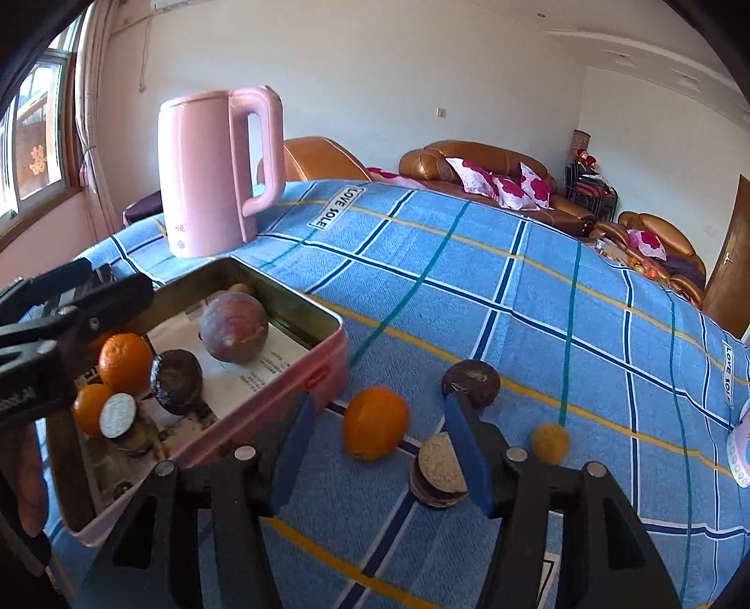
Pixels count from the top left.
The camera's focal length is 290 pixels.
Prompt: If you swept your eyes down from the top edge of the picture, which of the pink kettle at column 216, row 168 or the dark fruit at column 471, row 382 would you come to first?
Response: the pink kettle

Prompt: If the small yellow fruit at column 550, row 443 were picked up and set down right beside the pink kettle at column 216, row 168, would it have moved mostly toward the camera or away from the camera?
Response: away from the camera

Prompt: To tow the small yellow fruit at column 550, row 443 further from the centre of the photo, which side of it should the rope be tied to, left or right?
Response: right

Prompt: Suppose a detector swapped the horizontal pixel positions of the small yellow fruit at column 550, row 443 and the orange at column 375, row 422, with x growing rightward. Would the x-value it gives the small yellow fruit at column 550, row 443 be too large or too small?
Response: too small

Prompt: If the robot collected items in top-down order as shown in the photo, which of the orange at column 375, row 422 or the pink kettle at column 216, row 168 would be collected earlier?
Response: the pink kettle

